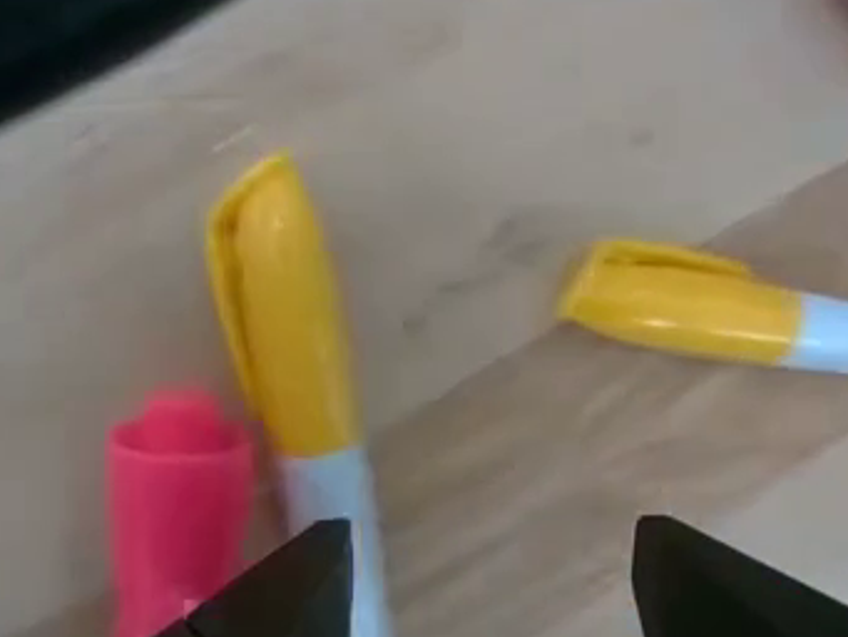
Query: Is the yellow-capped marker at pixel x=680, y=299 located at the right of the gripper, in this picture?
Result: Yep
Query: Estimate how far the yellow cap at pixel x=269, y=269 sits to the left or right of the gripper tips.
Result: 3.0 cm left
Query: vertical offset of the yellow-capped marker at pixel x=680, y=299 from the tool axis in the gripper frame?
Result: 3.1 cm up
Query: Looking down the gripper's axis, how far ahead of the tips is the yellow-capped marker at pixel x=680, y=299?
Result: 2.0 cm
